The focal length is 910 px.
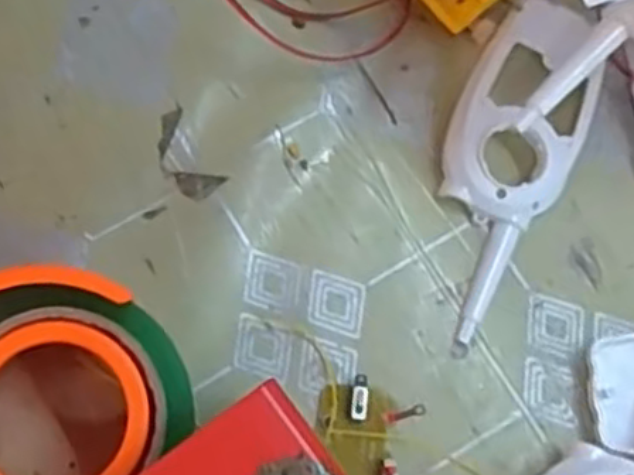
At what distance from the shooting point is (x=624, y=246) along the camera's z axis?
1.461 feet

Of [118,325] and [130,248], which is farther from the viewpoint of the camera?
[130,248]

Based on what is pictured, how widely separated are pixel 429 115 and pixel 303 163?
67 mm

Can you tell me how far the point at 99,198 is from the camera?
41.5 cm

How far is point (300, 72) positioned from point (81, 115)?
0.355 feet

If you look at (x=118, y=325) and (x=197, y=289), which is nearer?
(x=118, y=325)

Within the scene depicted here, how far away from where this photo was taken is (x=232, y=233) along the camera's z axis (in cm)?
42.2

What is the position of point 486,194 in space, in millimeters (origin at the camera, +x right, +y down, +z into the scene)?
(76, -20, 431)

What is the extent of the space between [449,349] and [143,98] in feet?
0.608

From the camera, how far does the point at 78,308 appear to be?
33.9 centimetres

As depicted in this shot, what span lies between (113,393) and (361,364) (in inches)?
4.38

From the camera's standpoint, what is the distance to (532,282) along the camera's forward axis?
0.436m

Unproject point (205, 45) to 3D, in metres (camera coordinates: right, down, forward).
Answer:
(-0.055, -0.094, 0.442)

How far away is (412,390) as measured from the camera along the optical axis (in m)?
0.415

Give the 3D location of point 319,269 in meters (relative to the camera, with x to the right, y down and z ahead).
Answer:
(0.000, 0.015, 0.424)

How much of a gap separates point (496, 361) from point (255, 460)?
0.156 metres

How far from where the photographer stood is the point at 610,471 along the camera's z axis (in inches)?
15.47

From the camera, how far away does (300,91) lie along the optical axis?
17.34 inches

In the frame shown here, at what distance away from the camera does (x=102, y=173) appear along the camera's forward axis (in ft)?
1.369

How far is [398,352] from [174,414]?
0.119 meters
